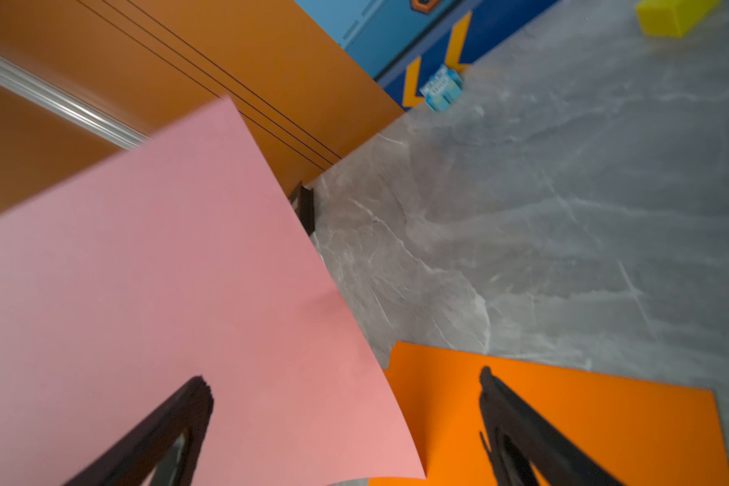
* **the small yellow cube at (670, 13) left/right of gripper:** Right
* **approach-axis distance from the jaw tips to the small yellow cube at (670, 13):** 19.0 cm
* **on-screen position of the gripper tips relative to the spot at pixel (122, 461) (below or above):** Above
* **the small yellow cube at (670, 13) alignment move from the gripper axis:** Right 24.0 cm / up 13.3 cm
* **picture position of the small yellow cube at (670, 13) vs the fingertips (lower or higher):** Higher
